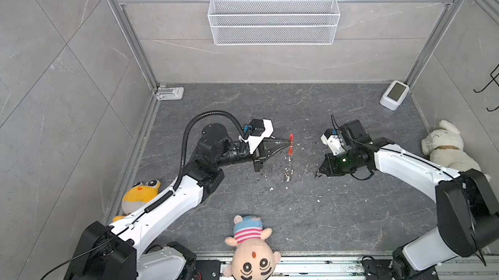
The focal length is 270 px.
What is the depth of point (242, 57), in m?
1.169
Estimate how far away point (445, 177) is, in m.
0.491
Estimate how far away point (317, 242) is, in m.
0.810
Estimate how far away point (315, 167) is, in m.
0.968
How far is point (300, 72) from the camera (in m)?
1.230
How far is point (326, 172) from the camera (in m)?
0.804
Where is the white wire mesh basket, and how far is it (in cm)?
(316, 25), 89.9 cm
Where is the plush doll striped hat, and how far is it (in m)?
(254, 260), 0.701 m
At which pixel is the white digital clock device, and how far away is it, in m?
(397, 91), 1.149 m
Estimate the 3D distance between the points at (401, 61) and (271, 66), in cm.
57.7
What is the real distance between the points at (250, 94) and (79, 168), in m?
0.672
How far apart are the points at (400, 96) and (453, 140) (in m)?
0.270
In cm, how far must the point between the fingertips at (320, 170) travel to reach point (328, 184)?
7.2
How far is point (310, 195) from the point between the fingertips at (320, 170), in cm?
9.3
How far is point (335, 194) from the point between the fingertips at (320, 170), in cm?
10.0
